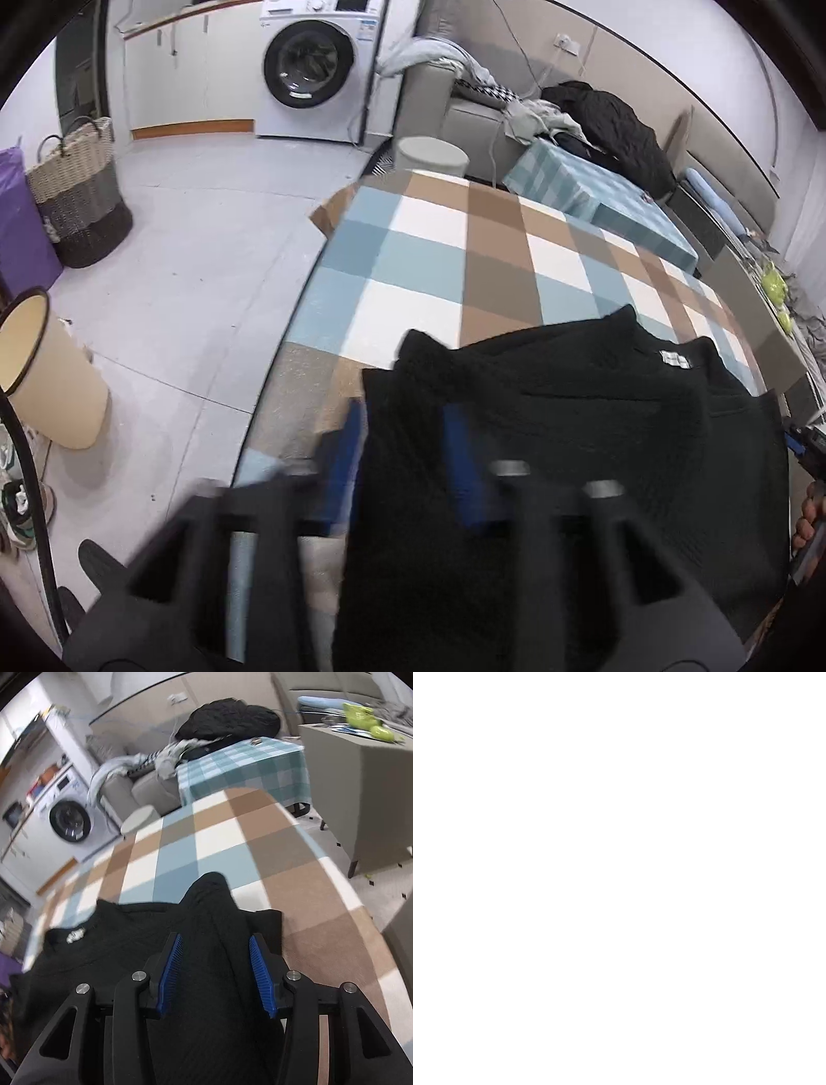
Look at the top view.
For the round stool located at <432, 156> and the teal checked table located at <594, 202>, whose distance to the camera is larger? the round stool
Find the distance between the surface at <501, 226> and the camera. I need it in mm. 289 millimetres
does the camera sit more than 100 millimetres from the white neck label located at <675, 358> yes
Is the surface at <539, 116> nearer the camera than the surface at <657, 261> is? no
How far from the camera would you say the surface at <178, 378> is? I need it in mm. 625 millimetres
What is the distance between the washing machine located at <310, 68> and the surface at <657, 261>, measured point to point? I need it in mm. 1702 millimetres
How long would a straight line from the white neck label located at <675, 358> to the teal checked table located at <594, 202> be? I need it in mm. 689 millimetres
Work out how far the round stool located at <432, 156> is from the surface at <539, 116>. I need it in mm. 544 millimetres
